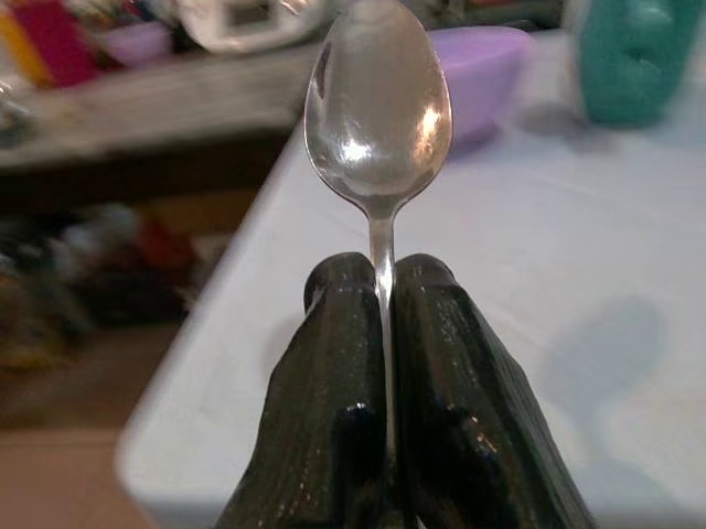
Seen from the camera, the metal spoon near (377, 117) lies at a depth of 11.8 centimetres.
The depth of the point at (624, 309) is 16.9 centimetres.
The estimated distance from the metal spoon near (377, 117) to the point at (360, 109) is 0.5 centimetres.
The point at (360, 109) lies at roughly 11.8 centimetres from the camera.
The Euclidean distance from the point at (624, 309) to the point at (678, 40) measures 20.0 centimetres.
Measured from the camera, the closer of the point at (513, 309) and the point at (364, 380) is the point at (364, 380).
